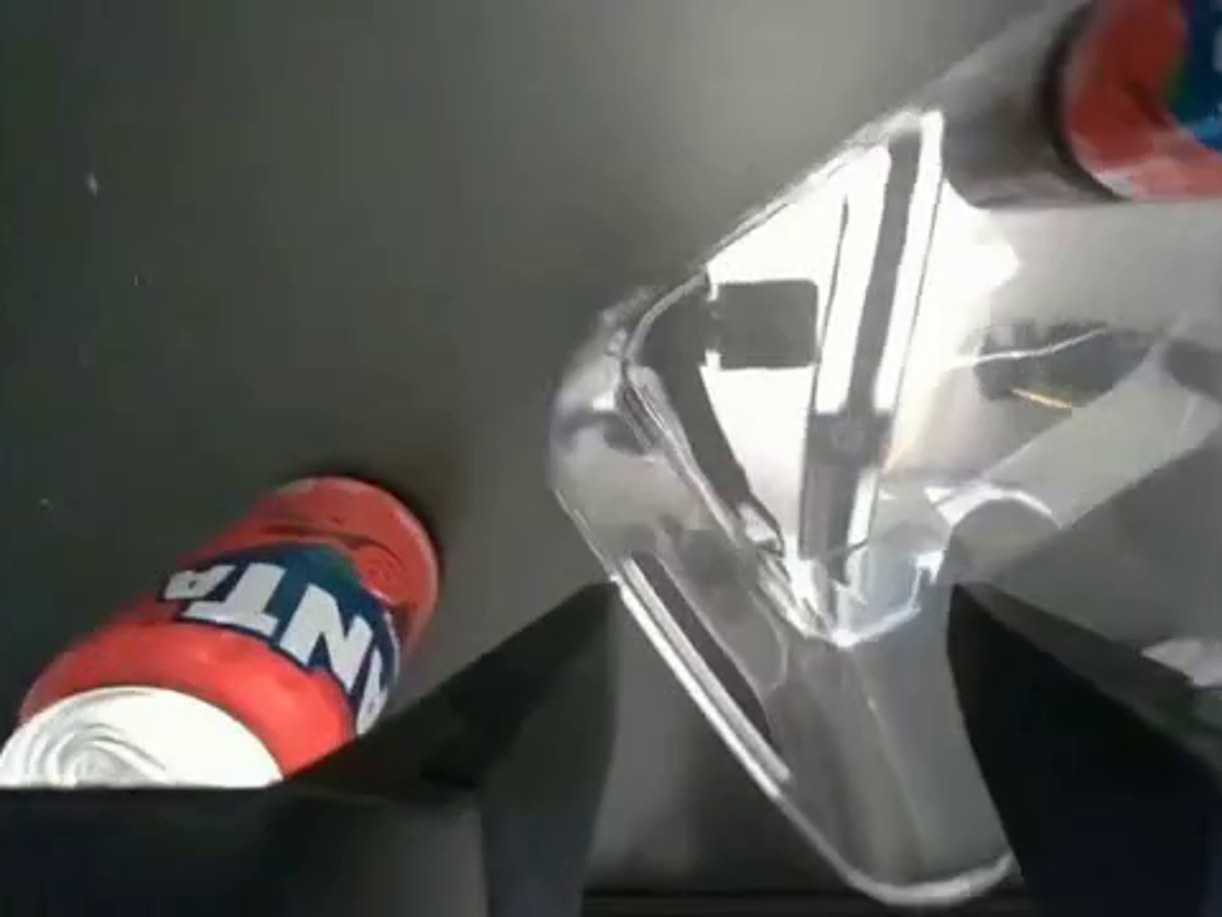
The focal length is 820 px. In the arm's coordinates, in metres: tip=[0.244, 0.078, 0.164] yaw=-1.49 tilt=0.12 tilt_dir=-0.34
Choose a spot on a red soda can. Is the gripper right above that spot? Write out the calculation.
Red soda can: at (238, 671)
Where the gripper would land: (717, 390)
Error right in the image ≈ -0.104 m
Error up in the image ≈ -0.038 m
Image right, in the arm's axes = (cos(yaw), sin(yaw)) = (cos(-1.49), sin(-1.49)) = (0.081, -0.997)
Image up, in the arm's axes = (-sin(yaw), cos(yaw)) = (0.997, 0.081)
Move = error right × image right + error up × image up = -0.104 × (0.081, -0.997) + (-0.038) × (0.997, 0.081) = (-0.046, 0.101) m
Target = tip + move = (0.244, 0.078) + (-0.046, 0.101) = (0.198, 0.179) m
Distance to move = √((-0.046)² + 0.101²) = 0.111 m
Lined up (within 0.02 m)? 0.111 ≥ 0.02, so no
